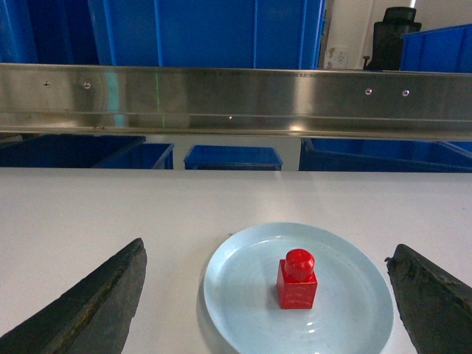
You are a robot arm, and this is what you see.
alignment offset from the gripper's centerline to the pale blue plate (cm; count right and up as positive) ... (9.2, -18.6)
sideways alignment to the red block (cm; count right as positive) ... 4.0
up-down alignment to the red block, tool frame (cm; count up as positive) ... -14.9
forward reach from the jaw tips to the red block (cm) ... 11.6
